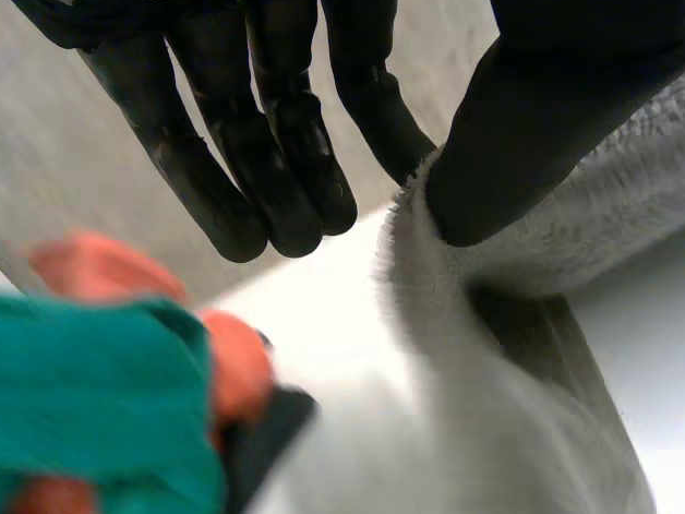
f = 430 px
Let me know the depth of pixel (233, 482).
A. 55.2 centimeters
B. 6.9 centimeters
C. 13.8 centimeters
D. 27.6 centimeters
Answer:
D. 27.6 centimeters
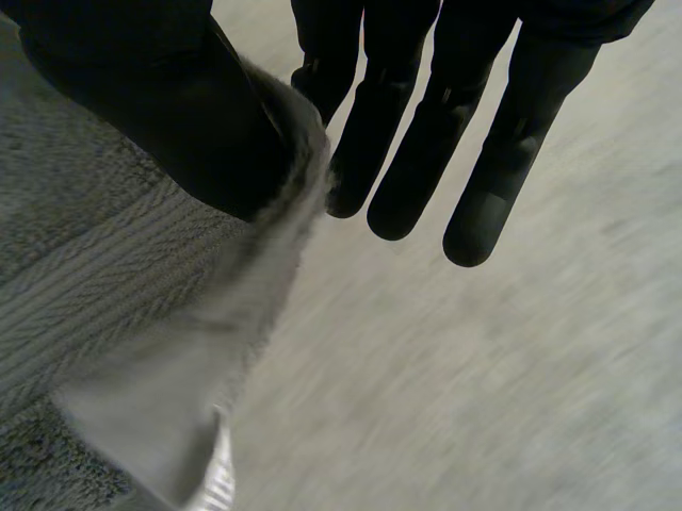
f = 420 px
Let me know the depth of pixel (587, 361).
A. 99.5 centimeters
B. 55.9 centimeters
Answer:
B. 55.9 centimeters
